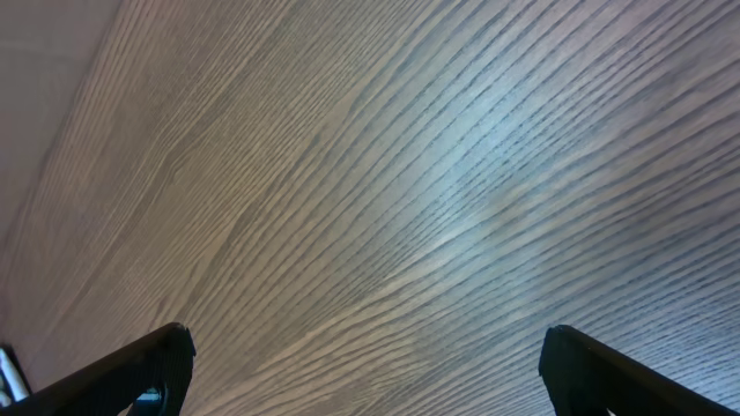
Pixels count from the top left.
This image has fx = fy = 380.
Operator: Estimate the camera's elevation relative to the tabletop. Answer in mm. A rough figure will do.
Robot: about 248 mm
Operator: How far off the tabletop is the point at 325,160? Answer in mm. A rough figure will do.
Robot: about 0 mm
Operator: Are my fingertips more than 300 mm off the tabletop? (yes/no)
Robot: no
